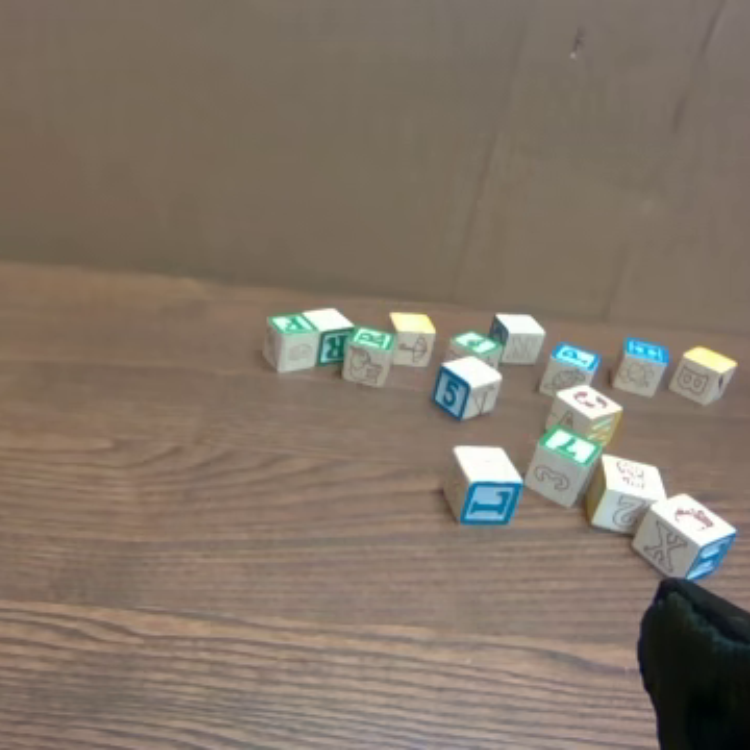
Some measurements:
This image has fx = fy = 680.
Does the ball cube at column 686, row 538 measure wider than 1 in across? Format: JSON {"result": true}
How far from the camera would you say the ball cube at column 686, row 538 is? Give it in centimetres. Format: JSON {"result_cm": 33.3}
